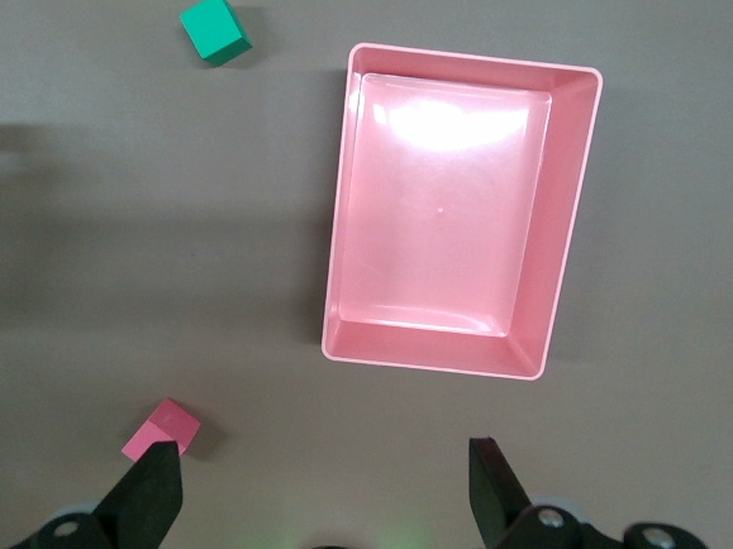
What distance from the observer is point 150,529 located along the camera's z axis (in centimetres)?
12.7

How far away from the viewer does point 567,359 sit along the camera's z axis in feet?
2.07

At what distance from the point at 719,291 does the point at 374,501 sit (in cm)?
52.4

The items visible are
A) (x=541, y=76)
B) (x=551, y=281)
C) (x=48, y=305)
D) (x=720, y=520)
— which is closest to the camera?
(x=541, y=76)

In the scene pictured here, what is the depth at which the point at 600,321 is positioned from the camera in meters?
0.62

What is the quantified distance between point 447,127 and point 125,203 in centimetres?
39.5

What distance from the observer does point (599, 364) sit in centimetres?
63.2

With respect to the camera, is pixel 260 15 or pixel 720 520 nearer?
pixel 260 15

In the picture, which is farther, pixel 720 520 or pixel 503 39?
pixel 720 520

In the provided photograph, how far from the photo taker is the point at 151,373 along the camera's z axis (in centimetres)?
64.4

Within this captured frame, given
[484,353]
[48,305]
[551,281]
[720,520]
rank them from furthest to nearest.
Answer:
[720,520] → [48,305] → [484,353] → [551,281]

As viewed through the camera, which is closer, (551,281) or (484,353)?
(551,281)

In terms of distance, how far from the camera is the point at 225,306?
619 mm

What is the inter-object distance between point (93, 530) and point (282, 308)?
0.52 m

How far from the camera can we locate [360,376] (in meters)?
0.64

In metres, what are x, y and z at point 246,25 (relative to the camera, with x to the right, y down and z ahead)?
(-0.134, -0.278, 0.537)

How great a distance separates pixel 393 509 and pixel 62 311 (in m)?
0.52

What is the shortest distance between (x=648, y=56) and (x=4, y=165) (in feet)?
2.49

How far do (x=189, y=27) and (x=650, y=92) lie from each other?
1.664 ft

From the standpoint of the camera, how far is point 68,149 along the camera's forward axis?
1.879ft

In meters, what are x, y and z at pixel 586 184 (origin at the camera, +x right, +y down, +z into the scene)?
(0.259, -0.106, 0.576)

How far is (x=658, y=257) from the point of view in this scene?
597 millimetres

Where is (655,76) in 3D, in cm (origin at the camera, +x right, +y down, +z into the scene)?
(32.3, -22.2, 54.6)
